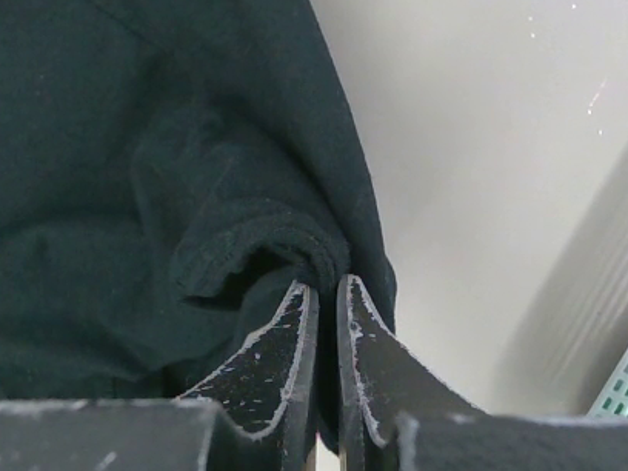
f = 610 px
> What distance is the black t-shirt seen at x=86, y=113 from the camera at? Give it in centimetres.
27.1 centimetres
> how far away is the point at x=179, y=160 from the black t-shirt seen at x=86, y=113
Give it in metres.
0.050 metres
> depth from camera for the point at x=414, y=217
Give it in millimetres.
297 millimetres
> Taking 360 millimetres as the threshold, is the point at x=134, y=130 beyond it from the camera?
No
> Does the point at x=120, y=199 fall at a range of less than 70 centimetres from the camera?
Yes
